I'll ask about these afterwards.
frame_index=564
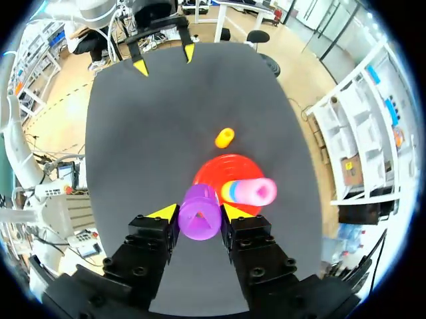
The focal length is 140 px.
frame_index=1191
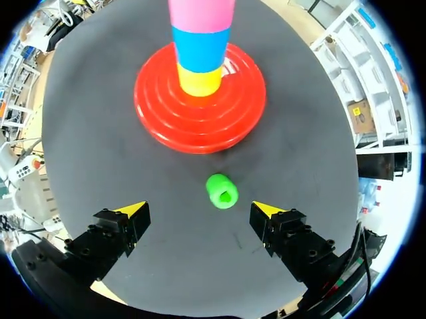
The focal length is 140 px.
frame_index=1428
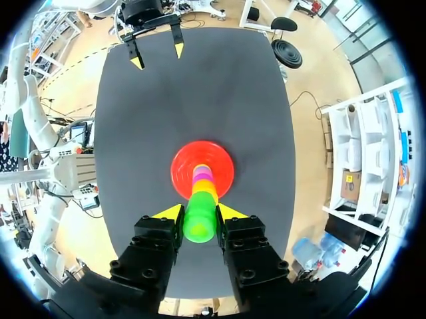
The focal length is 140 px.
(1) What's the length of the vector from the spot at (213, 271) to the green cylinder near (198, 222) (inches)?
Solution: 18.6 in
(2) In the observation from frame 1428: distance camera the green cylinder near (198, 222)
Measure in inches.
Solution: 3.7 in
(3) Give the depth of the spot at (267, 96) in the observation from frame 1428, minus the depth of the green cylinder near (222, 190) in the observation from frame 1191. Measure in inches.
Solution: 10.5 in
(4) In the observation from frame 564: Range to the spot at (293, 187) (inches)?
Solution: 12.9 in
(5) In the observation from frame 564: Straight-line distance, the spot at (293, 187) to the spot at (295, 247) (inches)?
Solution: 7.5 in
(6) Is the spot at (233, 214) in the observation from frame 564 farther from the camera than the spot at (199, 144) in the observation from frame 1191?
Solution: no
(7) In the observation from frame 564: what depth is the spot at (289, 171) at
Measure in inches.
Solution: 13.2 in
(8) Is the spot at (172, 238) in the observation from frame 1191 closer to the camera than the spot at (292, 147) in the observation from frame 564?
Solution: yes
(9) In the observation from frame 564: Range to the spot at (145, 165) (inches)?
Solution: 12.5 in
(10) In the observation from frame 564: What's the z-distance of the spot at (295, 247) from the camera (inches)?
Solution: 11.3 in
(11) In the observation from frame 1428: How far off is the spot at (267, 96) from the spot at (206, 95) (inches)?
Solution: 7.5 in
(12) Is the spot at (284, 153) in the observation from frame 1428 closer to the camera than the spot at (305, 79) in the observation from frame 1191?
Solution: no
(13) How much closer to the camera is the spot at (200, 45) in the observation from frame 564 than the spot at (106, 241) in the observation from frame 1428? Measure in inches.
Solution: 31.7 in
